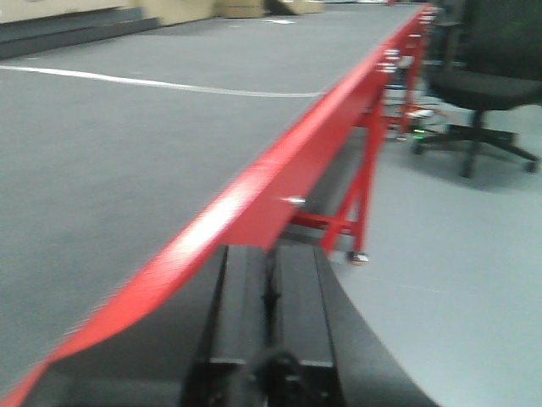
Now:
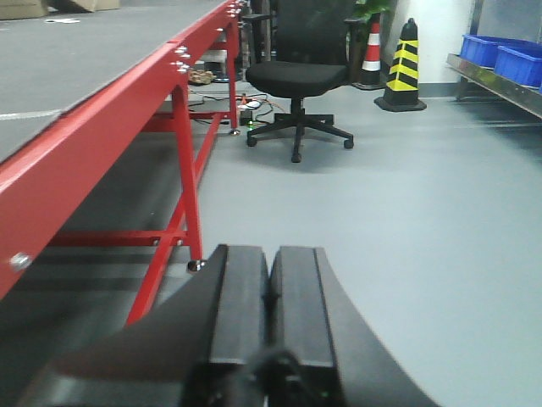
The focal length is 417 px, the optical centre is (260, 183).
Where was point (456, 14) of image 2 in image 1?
hidden
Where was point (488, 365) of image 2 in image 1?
[510, 362]
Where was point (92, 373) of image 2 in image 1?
on the gripper
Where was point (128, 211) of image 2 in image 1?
hidden
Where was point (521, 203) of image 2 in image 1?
out of view
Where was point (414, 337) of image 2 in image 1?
[439, 333]
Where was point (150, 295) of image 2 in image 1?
hidden
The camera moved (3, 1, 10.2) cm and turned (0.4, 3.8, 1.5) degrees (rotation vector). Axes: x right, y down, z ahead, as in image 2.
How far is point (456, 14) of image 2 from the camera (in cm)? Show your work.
Match in image 1: hidden, so can't triangulate
Depth by eye ≈ 305.3 cm
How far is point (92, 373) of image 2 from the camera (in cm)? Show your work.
Match in image 1: it moves with the camera, so can't triangulate
Depth by eye ≈ 6.5 cm
